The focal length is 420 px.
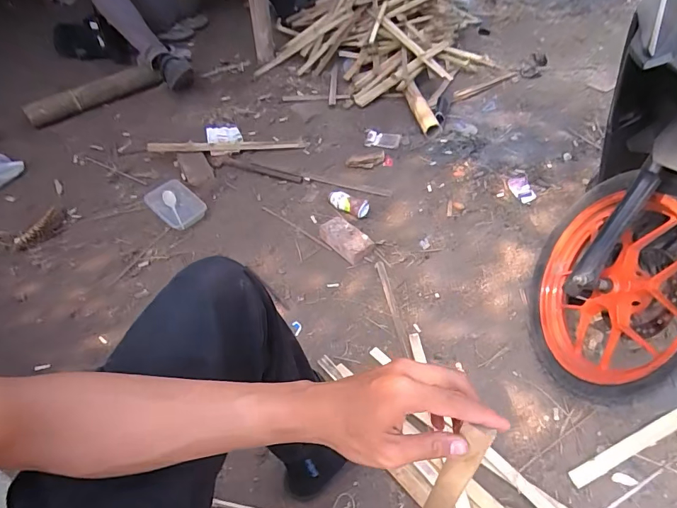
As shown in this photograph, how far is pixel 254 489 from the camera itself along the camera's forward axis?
796 mm

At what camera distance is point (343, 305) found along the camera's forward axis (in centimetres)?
109.5

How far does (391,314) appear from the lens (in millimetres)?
1066

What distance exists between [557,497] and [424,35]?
211.0 cm

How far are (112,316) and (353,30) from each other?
69.84 inches

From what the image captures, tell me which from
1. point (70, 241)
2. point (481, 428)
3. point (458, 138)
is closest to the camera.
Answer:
point (481, 428)

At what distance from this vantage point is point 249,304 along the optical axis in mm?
453

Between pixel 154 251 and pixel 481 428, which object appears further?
pixel 154 251

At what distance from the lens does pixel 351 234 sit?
3.999 feet

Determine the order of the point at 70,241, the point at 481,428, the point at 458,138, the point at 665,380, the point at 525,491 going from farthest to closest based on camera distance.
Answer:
the point at 458,138 > the point at 70,241 > the point at 525,491 > the point at 665,380 > the point at 481,428

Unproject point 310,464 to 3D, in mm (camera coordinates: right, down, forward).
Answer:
(-46, 360, 702)

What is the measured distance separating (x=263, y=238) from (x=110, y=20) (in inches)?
52.28

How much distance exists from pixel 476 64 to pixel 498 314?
158.7 cm

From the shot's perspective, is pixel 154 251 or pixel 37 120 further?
pixel 37 120

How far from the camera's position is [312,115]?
1.75 metres

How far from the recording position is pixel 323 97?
6.118ft

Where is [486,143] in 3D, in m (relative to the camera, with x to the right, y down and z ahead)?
(0.557, -0.411, 1.591)

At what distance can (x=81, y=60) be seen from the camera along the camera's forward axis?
208.4cm

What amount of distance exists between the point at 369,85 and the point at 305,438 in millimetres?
1804

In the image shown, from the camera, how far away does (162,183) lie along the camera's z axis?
141.4 cm

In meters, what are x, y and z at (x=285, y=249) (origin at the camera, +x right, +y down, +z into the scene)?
(-0.154, -0.010, 1.250)

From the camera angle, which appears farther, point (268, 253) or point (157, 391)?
point (268, 253)

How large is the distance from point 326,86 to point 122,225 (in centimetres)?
111.6
